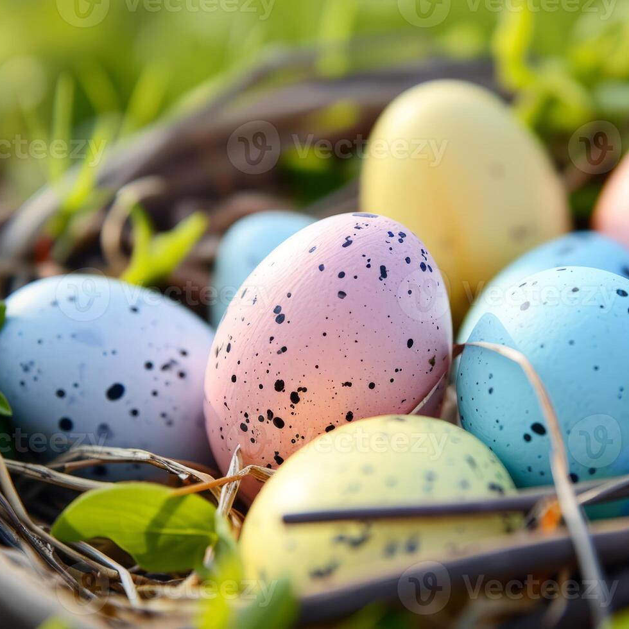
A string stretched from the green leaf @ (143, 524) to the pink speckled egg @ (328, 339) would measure 4.8 centimeters.
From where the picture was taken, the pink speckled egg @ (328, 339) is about 18.8 centimeters away.
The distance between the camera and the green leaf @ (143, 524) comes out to 16.6 centimeters.
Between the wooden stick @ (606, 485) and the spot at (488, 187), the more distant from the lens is the spot at (488, 187).
